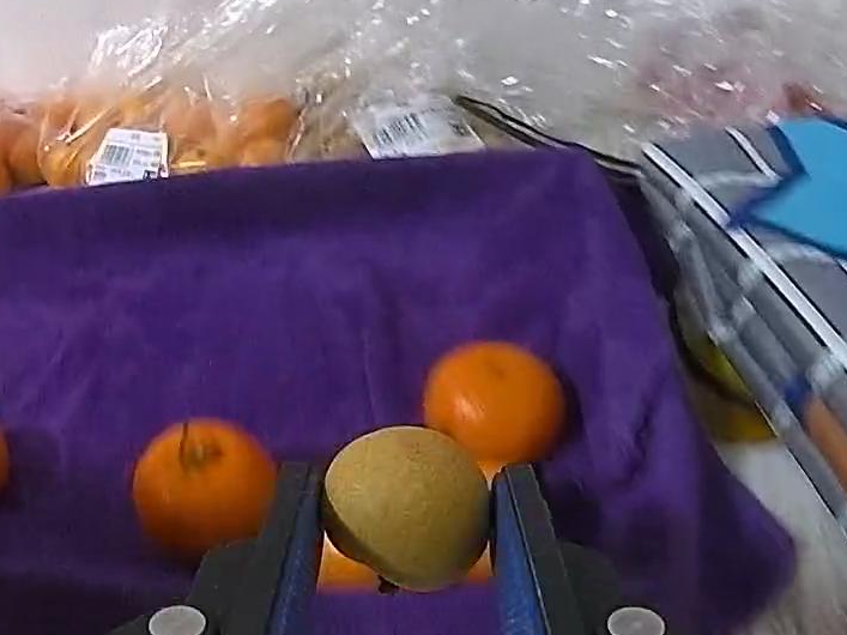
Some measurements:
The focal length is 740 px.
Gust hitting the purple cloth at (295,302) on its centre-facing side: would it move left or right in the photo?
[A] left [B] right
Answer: A
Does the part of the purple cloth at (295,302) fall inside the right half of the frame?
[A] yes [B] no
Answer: B
